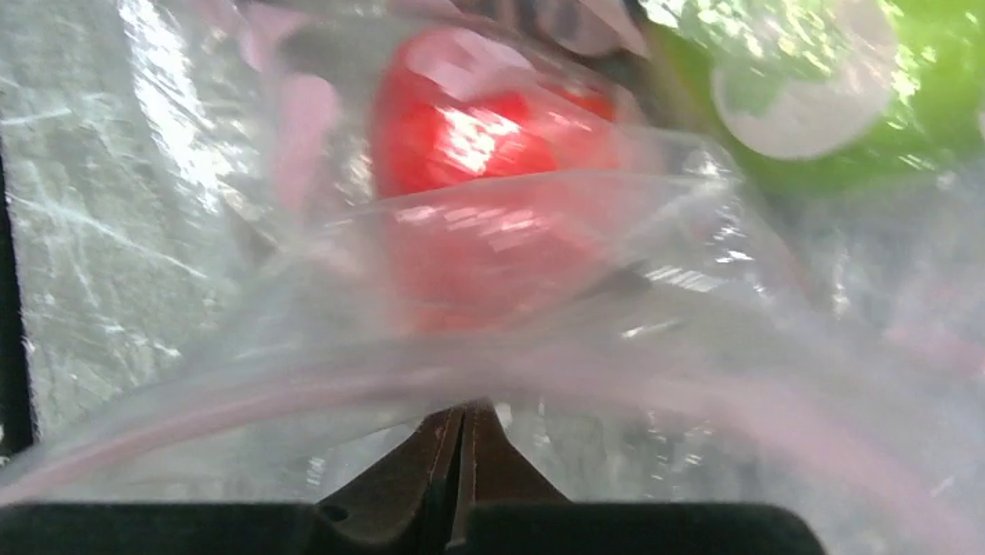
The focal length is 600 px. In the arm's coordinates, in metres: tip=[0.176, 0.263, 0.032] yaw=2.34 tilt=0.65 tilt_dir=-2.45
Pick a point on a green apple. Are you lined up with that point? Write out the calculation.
Green apple: at (836, 83)
Where the gripper would land if lowered straight down: (463, 375)
Offset right in the image ~ 0.098 m
Offset up in the image ~ 0.079 m
Image right, in the arm's axes = (cos(yaw), sin(yaw)) = (cos(2.34), sin(2.34)) = (-0.696, 0.718)
Image up, in the arm's axes = (-sin(yaw), cos(yaw)) = (-0.718, -0.696)
Move = offset right * image right + offset up * image up = 0.098 * (-0.696, 0.718) + 0.079 * (-0.718, -0.696) = (-0.125, 0.015) m
Goal = tip + move = (0.176, 0.263) + (-0.125, 0.015) = (0.051, 0.278) m
Length of the move = sqrt((-0.125)**2 + 0.015**2) = 0.126 m
Lined up (within 0.02 m)? 0.126 >= 0.02, so no
